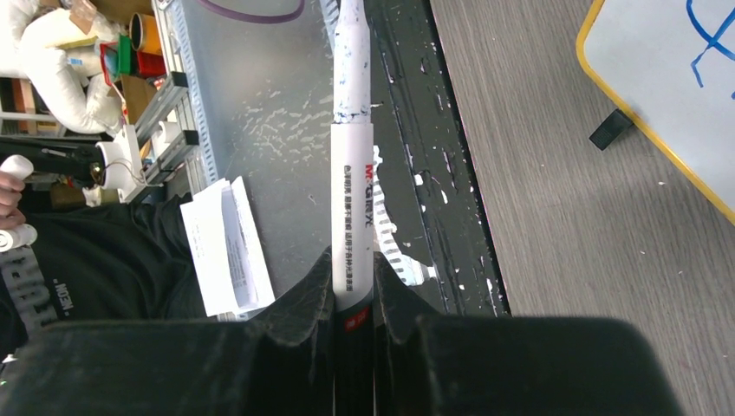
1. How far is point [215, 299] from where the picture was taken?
655 millimeters
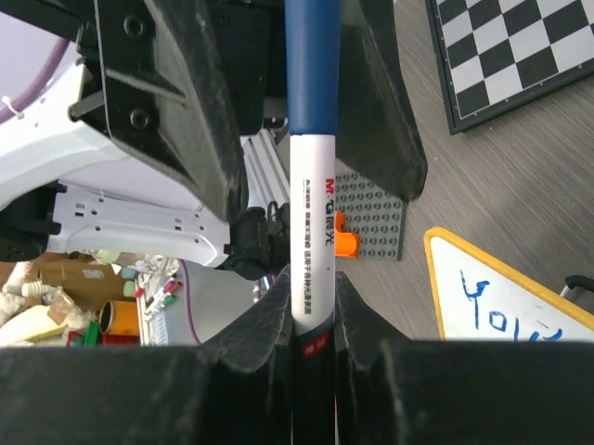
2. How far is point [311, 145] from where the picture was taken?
83 millimeters
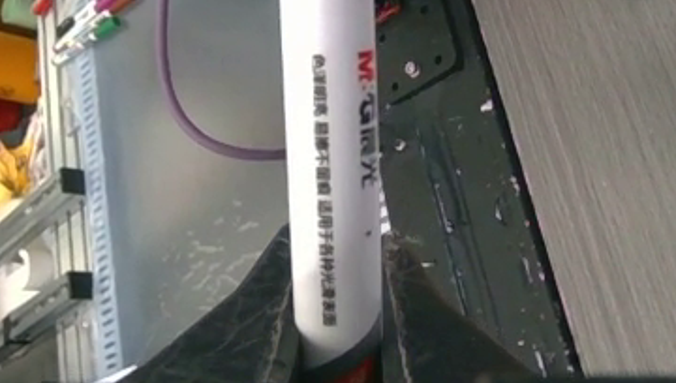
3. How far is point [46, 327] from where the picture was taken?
892 millimeters
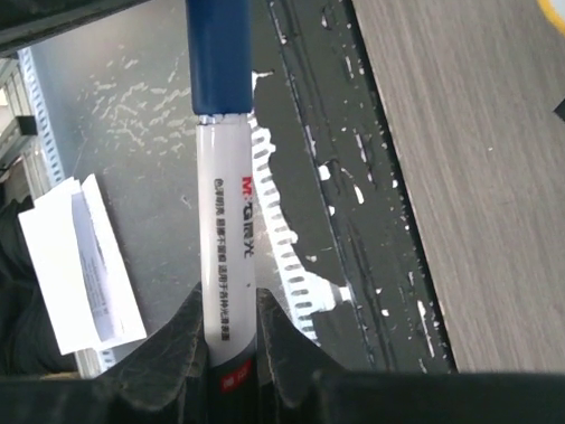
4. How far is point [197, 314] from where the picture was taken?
111 millimeters
